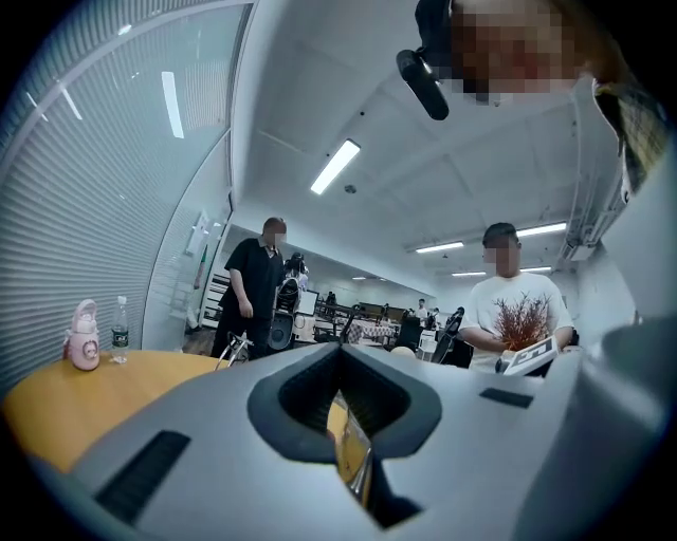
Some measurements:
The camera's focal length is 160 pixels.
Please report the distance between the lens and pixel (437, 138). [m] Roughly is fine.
1.9
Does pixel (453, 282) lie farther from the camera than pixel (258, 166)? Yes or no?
Yes.
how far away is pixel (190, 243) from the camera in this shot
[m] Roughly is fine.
1.3
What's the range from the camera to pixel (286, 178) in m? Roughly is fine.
3.3
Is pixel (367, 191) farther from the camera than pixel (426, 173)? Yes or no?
Yes.
